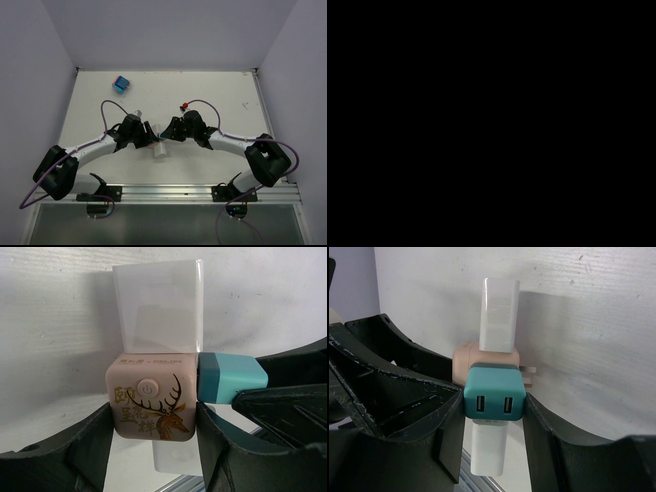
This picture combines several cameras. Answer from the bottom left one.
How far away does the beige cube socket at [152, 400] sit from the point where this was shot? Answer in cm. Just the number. 12.4
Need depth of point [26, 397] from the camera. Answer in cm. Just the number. 14.2
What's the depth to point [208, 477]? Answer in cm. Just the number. 10.6
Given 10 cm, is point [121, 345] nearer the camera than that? no
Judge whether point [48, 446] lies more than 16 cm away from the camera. no
